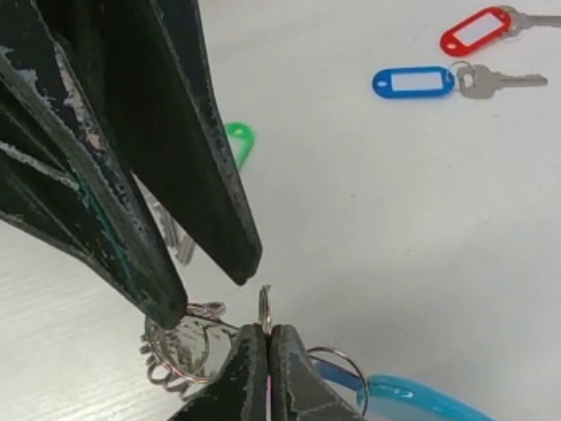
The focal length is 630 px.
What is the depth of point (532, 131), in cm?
35.7
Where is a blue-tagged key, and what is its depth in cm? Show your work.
Pixel: (398, 81)
Edge pixels: (373, 82), (453, 82)
Span in pixels = 453 − 373 = 80 px
Physical span ≈ 4.7 cm
Depth = focal length × physical span / span in pixels = 630 × 4.7 / 80 = 37.0 cm
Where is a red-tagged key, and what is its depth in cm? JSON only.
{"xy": [492, 21], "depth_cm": 39.0}
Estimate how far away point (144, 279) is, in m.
0.135
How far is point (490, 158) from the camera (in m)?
0.351
